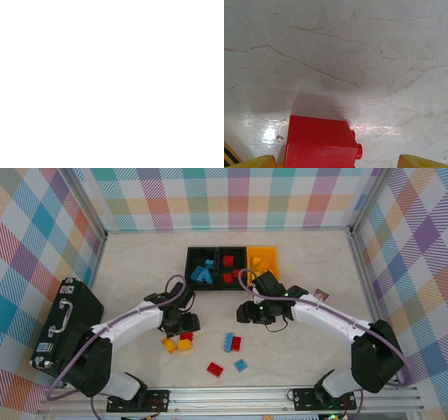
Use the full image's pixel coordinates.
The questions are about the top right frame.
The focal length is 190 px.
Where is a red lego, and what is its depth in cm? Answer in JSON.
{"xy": [321, 156], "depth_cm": 10.0}
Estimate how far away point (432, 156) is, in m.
0.156
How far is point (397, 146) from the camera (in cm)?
14.6
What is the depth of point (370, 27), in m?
0.114
